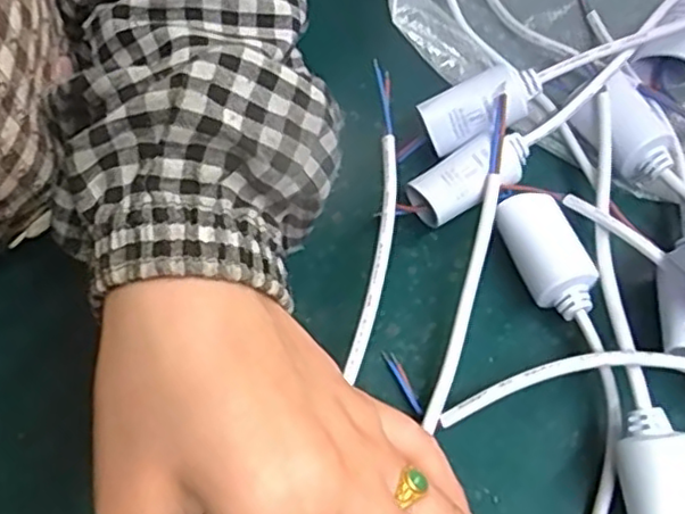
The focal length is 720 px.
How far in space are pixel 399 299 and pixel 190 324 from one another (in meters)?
0.12

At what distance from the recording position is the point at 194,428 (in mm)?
191

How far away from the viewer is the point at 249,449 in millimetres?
191

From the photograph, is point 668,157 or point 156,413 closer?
point 156,413

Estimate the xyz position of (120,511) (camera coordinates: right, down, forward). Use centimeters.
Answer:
(-6.1, 7.0, 19.8)

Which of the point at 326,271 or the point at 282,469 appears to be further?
the point at 326,271

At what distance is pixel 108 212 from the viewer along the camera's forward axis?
8.56 inches

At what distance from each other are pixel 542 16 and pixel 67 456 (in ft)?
0.97

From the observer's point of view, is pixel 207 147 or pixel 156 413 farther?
pixel 207 147

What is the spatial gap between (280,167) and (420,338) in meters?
0.10

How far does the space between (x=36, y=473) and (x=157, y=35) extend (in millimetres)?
168

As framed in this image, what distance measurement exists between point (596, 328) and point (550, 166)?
0.279ft

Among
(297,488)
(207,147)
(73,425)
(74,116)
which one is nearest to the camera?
(297,488)

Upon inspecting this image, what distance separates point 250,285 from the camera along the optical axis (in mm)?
219

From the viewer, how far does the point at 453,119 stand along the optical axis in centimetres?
30.3

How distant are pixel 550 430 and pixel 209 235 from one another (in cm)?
14.8

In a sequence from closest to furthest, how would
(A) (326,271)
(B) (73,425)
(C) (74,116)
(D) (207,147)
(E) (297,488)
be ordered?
(E) (297,488) < (D) (207,147) < (C) (74,116) < (B) (73,425) < (A) (326,271)

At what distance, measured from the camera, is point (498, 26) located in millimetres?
358

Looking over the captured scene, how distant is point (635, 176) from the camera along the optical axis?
307mm

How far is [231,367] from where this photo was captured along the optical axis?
20.0cm

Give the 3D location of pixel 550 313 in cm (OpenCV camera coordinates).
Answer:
(8.2, 2.2, 28.3)

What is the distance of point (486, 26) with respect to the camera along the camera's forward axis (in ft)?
1.17

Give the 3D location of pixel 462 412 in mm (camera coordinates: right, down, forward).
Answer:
(43, 56, 259)
